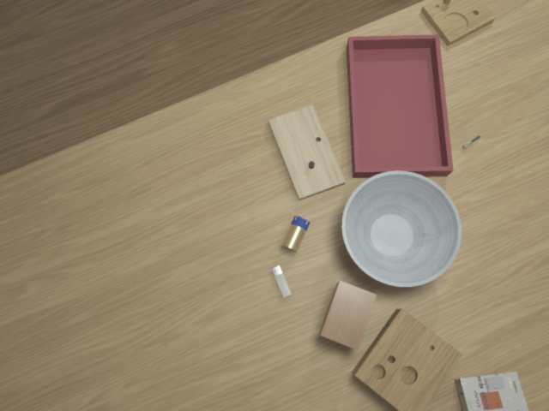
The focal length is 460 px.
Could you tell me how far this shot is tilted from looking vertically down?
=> 14°.
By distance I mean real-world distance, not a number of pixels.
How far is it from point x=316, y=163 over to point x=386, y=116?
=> 142 mm.
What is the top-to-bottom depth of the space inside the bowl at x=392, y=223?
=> 63 mm.
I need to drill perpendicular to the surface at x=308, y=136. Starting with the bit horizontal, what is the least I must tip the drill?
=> 90°.
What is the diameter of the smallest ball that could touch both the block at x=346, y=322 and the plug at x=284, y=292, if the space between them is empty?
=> 56 mm.
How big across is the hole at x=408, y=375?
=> 24 mm.
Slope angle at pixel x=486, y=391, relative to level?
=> 10°.
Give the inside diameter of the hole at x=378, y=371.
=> 19 mm.
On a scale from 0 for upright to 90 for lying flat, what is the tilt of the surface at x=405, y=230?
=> 90°.
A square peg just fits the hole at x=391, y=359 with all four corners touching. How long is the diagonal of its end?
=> 10 mm.
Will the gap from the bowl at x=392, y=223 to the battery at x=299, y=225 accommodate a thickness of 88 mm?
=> No.
